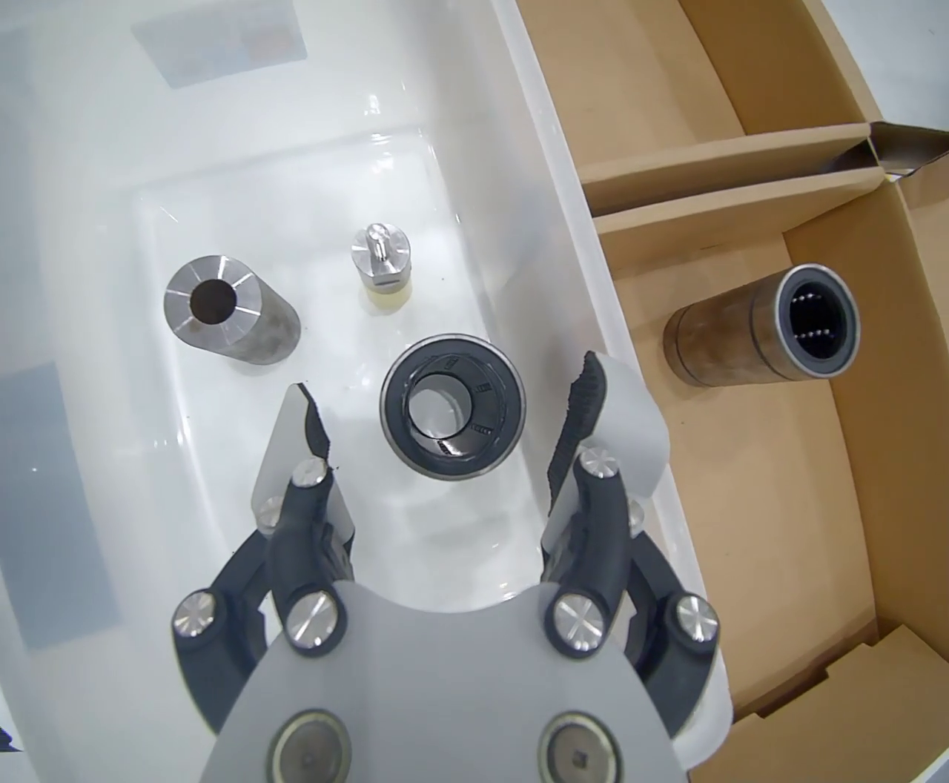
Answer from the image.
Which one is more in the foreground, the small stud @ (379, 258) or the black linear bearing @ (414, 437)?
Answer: black linear bearing
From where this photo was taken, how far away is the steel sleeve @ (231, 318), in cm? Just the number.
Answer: 13.6
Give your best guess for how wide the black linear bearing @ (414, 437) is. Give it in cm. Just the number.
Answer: 5.0
